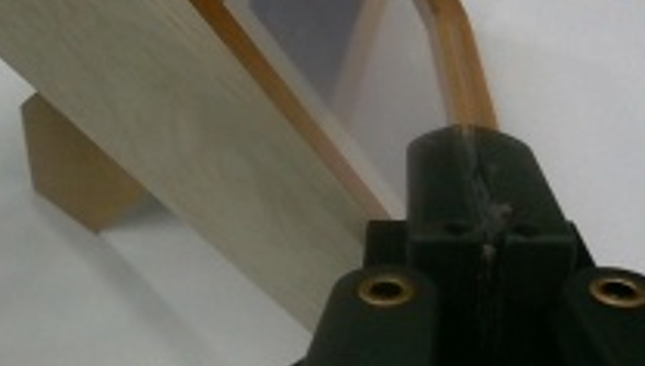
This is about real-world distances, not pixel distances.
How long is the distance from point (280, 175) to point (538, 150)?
0.22 m

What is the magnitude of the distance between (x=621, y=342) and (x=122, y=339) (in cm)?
21.5

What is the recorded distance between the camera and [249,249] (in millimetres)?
103

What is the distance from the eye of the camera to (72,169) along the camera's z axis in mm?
282

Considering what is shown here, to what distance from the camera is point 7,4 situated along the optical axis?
0.08 metres

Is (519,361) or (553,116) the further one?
(553,116)

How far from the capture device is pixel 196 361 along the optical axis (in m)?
0.24

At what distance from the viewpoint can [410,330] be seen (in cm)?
6.5

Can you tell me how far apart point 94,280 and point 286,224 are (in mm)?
192

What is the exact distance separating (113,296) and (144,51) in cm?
19.9

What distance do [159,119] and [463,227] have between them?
0.04 metres

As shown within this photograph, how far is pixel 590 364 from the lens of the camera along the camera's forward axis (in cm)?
6.3

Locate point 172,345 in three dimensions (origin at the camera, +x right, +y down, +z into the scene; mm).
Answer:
(-51, 56, 243)

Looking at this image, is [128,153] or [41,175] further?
[41,175]

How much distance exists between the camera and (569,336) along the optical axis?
6.8cm

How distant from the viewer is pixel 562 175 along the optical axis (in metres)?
0.27

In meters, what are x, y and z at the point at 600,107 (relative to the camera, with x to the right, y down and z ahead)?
(0.128, -0.035, 0.298)

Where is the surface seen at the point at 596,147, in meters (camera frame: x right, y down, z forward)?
(0.119, -0.015, 0.280)

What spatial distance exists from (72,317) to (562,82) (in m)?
0.23

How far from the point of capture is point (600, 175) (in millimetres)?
269
